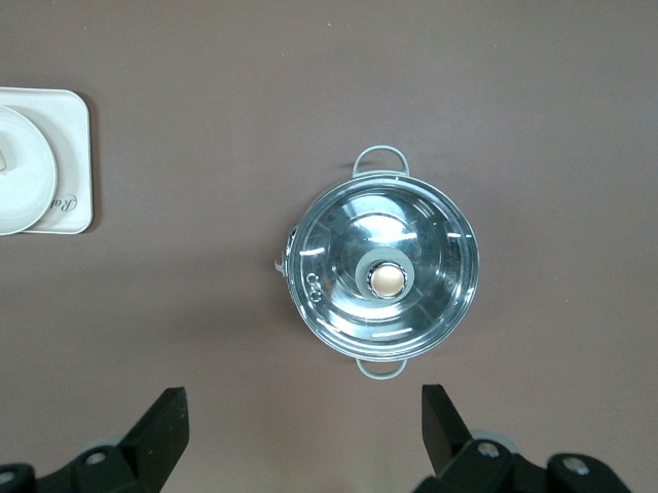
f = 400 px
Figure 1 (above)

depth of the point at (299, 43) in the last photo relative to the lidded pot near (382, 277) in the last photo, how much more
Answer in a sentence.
I'd say 129 millimetres.
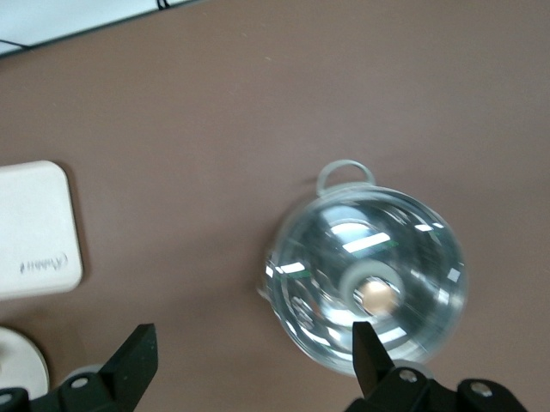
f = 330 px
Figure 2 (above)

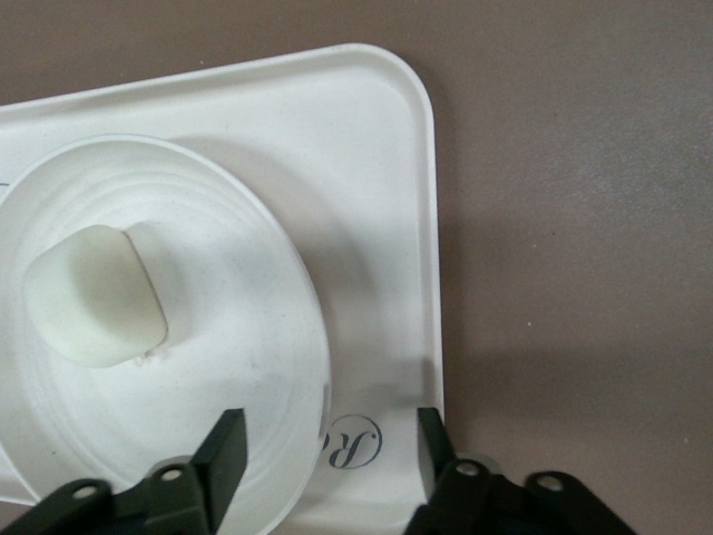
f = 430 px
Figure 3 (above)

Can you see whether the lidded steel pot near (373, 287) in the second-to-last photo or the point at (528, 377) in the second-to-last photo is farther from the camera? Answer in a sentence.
The point at (528, 377) in the second-to-last photo is the farther one.
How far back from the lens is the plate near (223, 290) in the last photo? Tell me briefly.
Roughly 203 millimetres.
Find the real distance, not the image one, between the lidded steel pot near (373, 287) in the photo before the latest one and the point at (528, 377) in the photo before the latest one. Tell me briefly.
400 millimetres
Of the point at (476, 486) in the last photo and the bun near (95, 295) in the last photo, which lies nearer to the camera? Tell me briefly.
Going with the point at (476, 486) in the last photo.
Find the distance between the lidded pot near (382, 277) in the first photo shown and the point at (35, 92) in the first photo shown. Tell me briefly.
Just about 595 millimetres.
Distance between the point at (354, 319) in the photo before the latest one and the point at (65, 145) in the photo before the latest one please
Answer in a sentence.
They're about 550 millimetres apart.
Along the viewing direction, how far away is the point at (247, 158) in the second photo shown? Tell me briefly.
Close to 544 millimetres.
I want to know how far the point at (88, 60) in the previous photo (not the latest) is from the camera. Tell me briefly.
Maybe 545 millimetres.
